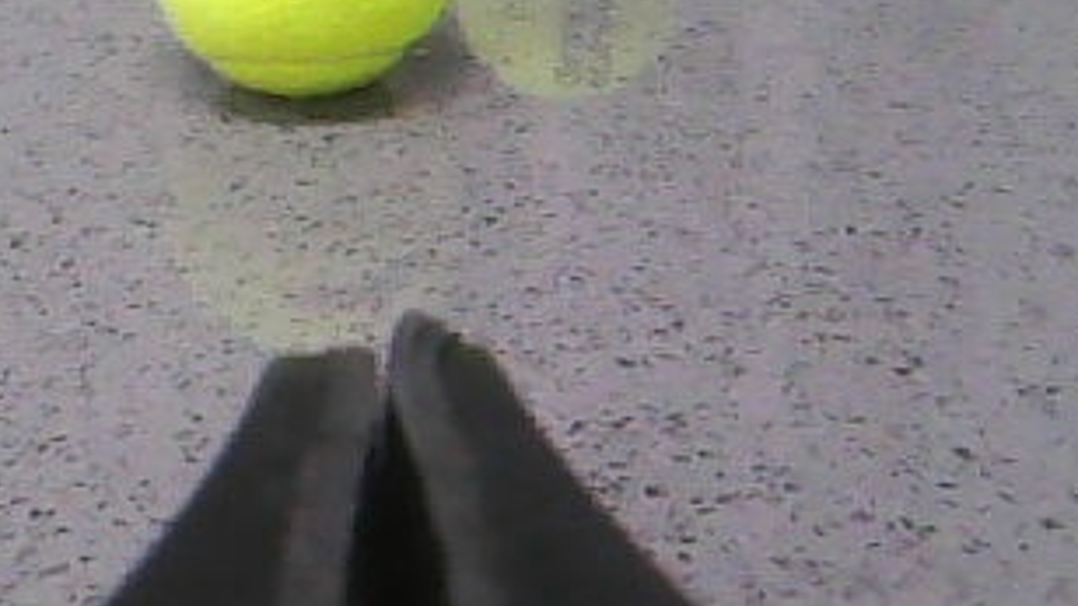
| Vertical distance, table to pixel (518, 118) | 0.0 centimetres |
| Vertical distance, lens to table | 15.8 centimetres |
